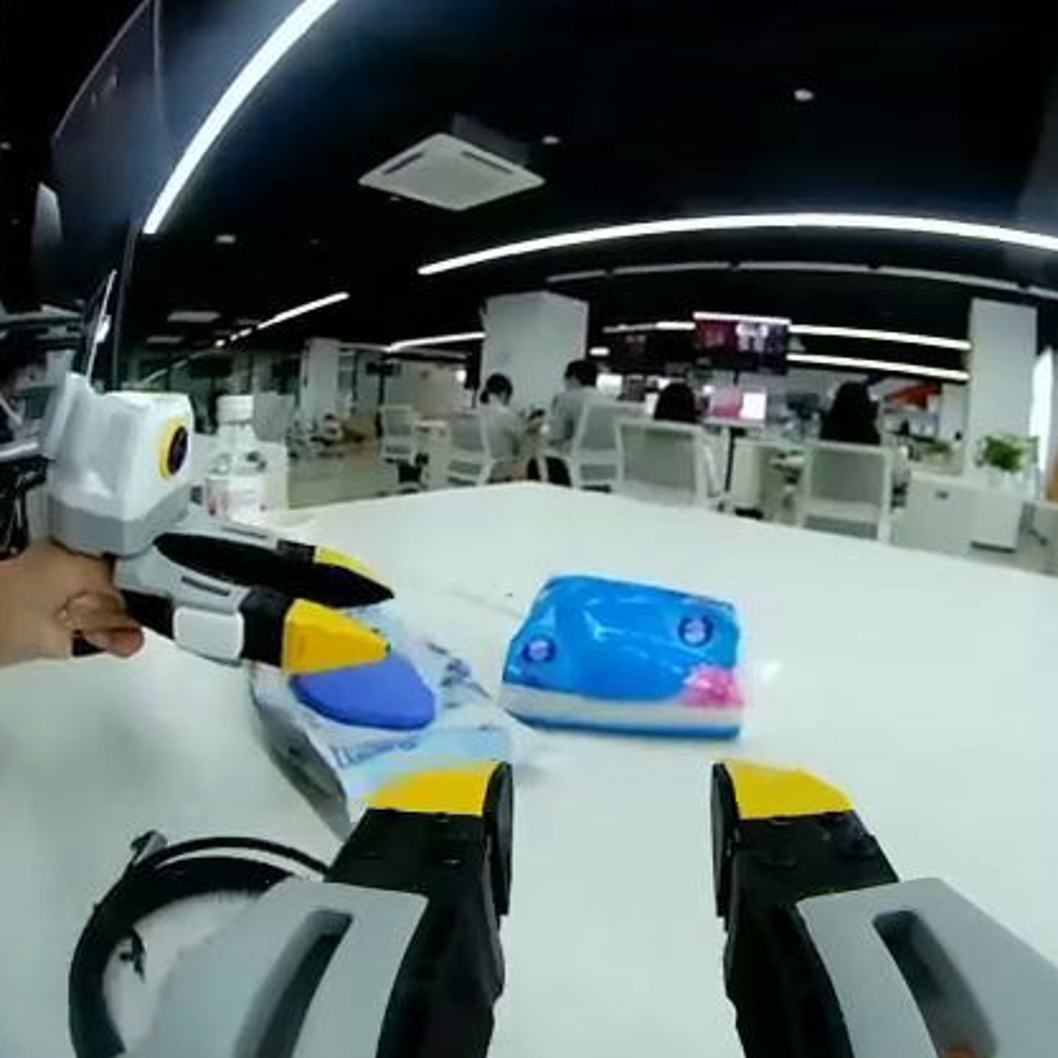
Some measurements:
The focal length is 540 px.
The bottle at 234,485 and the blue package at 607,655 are 12.7 in apart.
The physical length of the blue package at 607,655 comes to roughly 5.0 in.
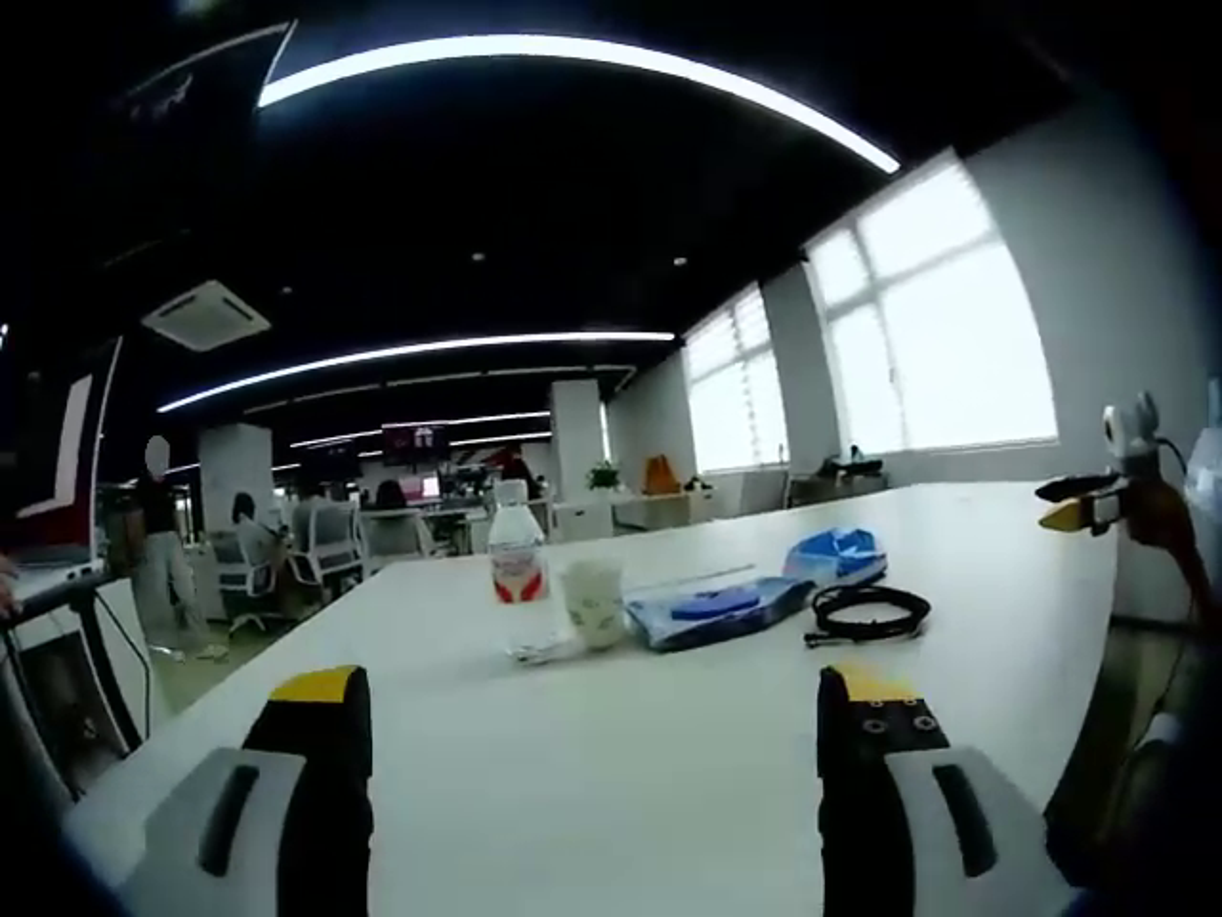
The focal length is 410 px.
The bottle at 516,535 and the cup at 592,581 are 3.3 in apart.
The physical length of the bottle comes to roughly 6.9 in.
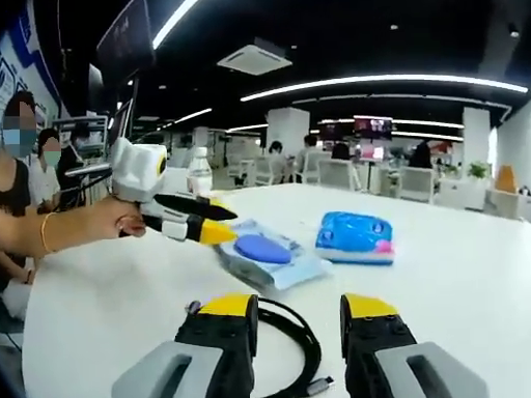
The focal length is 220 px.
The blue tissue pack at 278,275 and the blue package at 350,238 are 5.5 in apart.
